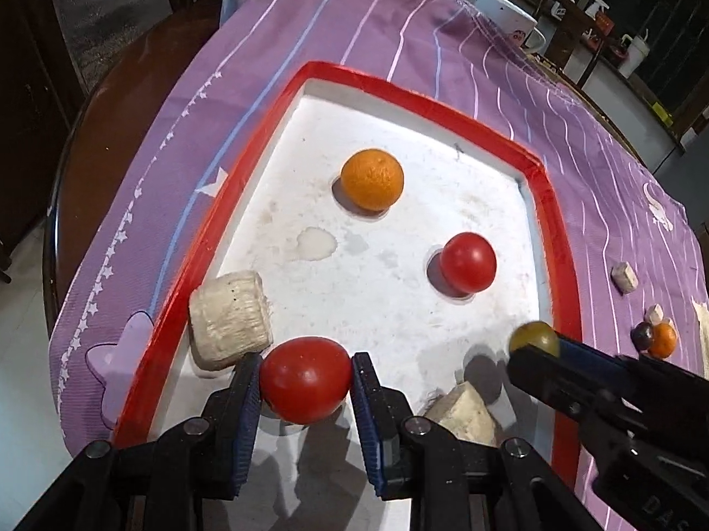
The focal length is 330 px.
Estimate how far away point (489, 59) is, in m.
0.35
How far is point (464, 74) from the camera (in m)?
0.27
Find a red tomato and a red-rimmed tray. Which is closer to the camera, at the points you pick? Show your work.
Red tomato: at (305, 380), depth ~ 10.2 cm
Red-rimmed tray: at (416, 97), depth ~ 20.6 cm
Depths: 10.2 < 20.6
Closer to the camera: red tomato
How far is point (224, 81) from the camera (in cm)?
20.9
